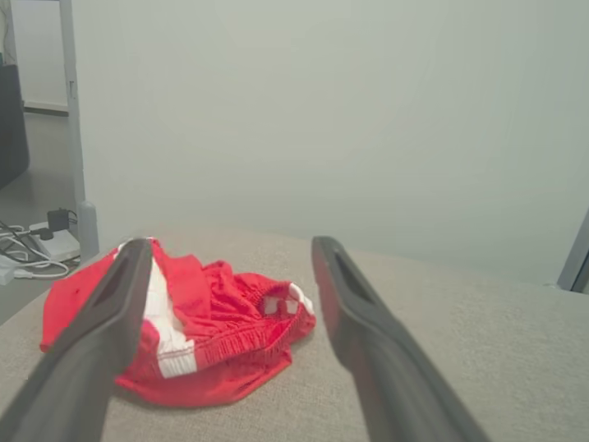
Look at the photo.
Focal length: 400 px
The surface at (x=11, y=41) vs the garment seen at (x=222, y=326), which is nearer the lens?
The garment seen at (x=222, y=326).
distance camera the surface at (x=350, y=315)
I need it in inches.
Around 3.1 in.
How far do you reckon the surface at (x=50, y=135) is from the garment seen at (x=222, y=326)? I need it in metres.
Around 2.590 m.
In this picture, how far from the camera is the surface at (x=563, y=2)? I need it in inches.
Around 24.7 in.
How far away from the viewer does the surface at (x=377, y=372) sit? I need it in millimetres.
Around 71 mm.
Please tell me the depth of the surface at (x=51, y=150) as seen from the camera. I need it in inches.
Around 82.1 in.
